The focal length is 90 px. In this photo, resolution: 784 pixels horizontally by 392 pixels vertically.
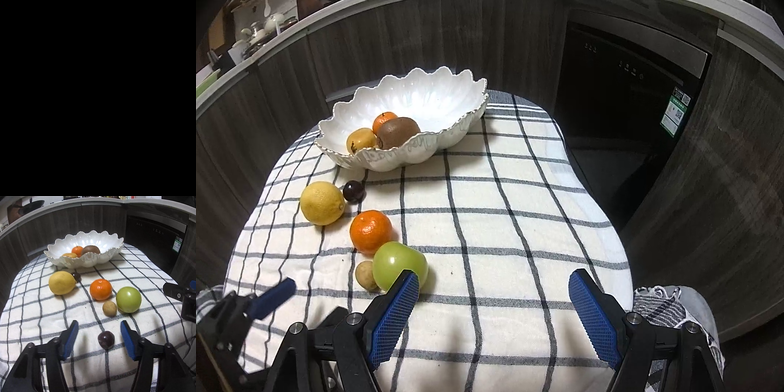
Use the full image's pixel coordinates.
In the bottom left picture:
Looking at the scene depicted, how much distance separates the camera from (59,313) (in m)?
0.18

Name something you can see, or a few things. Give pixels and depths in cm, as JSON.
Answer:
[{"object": "plum", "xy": [106, 340], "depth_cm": 12.1}, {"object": "bowl", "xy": [85, 259], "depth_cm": 21.6}]

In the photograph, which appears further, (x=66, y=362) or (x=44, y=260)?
(x=44, y=260)

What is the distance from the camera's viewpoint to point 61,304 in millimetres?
195

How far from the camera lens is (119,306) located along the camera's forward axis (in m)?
0.16

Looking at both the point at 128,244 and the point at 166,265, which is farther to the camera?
the point at 128,244

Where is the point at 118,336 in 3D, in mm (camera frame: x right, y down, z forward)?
(35, 72, 145)

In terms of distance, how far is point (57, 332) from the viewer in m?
0.15

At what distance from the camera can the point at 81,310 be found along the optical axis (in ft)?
0.60

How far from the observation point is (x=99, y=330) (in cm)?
15.3

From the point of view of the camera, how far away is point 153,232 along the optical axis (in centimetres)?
42.7

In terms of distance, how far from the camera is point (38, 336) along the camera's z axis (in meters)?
0.14

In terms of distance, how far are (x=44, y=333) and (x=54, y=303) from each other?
7.2cm

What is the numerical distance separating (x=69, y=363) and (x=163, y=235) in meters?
0.68

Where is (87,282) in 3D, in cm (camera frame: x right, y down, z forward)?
(-2.7, -3.1, 24.0)

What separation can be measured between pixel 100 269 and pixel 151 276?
15.8 centimetres

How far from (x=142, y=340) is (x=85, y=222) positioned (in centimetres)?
88.6

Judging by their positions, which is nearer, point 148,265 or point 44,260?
point 148,265
